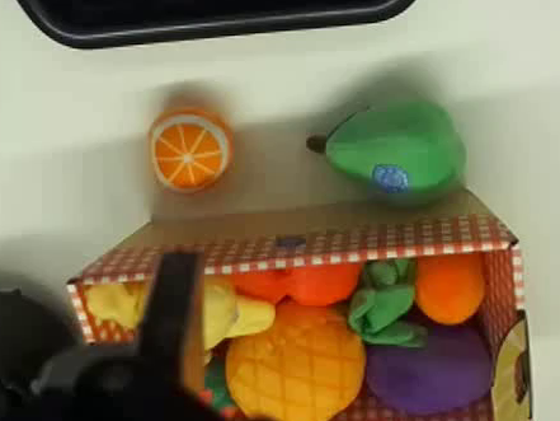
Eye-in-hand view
Estimate where the purple plush is relative to the camera in 3D, returning x, y, z in centimetres with axes x right, y down, z forward. (10.1, 14.0, 60.4)
Locate the pineapple plush toy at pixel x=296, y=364 in 3D relative to the camera. Output x, y, z in centimetres, where the axes are x right, y down, z forward. (1.7, 12.7, 59.2)
